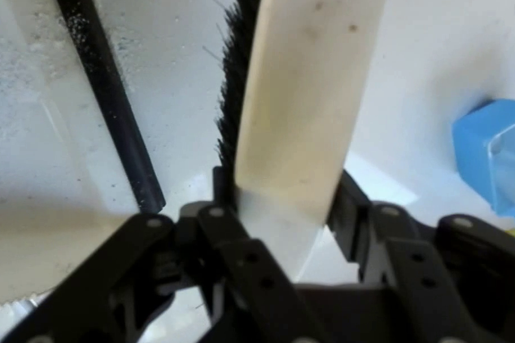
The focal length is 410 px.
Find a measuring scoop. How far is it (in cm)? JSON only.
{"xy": [505, 155], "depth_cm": 30.8}
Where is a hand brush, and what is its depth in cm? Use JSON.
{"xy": [308, 89], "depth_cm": 13.4}
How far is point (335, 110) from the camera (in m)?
0.137
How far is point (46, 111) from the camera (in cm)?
24.3
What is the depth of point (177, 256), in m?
0.116
